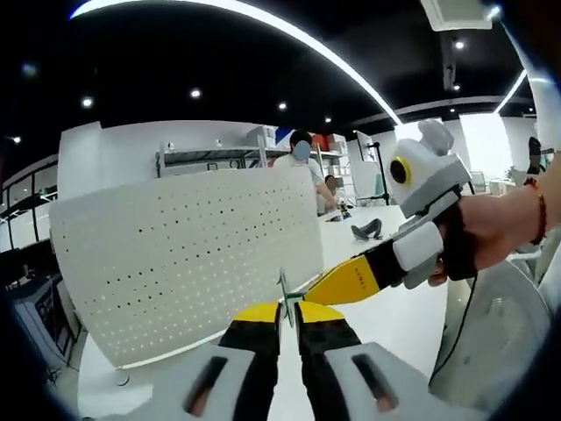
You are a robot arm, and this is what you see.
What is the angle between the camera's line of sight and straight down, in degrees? 85 deg
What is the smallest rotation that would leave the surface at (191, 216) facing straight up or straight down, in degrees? 90 deg
